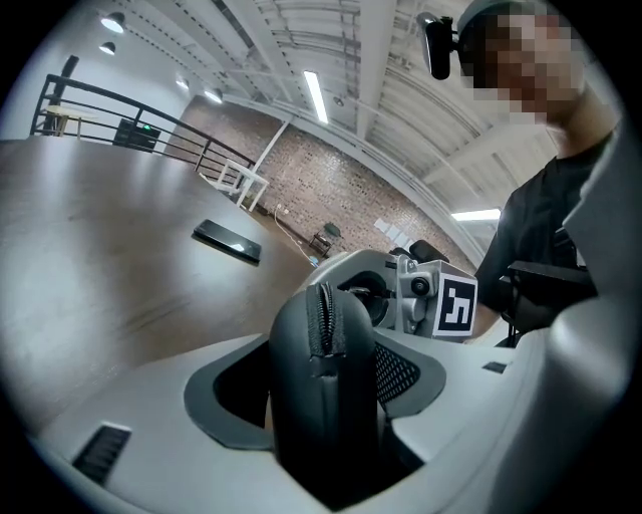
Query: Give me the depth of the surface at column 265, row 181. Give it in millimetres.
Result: 2952 mm
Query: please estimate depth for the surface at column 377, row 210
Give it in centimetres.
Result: 343.7 cm
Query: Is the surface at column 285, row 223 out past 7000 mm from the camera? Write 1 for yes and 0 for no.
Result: 0
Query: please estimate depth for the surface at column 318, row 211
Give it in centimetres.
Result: 367.8 cm
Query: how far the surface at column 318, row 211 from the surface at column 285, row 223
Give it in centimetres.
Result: 91.8 cm
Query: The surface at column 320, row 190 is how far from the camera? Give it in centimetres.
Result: 358.0 cm
